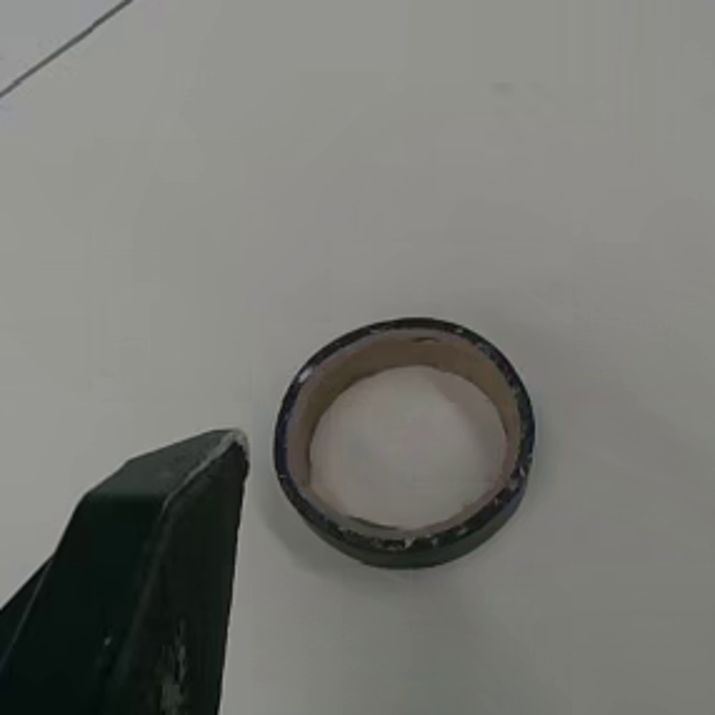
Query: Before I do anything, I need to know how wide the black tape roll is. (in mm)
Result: about 41 millimetres
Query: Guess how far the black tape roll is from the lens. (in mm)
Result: about 168 millimetres
